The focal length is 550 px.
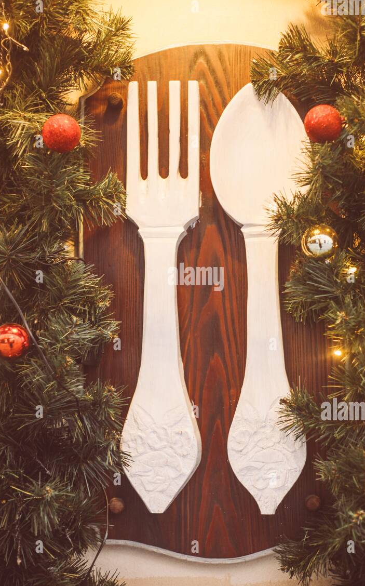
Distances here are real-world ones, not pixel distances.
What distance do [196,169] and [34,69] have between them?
41 centimetres

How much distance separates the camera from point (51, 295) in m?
1.13

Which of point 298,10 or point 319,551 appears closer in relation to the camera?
point 319,551

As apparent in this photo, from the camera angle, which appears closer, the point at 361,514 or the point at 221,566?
the point at 361,514

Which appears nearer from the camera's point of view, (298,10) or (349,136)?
(349,136)

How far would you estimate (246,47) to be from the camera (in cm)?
130

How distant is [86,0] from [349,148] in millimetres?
647

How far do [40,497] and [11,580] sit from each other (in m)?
0.20

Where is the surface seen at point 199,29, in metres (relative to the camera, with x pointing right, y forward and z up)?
(0.04, 1.34, 0.64)

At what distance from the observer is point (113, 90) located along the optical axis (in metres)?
1.34

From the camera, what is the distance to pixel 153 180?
1294 mm

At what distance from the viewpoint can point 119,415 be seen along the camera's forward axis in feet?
3.99

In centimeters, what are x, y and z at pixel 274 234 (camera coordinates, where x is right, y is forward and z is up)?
(21, 126, 13)

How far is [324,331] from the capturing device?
1272 mm

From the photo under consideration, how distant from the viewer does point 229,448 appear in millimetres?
1237

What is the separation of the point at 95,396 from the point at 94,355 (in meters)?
0.16

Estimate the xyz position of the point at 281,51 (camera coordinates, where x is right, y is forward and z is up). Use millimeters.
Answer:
(223, 1238, 544)

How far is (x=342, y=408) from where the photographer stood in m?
1.11

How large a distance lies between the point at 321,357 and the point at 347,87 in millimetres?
607

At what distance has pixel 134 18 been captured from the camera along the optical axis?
4.44 feet

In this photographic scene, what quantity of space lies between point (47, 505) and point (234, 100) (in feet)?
3.18
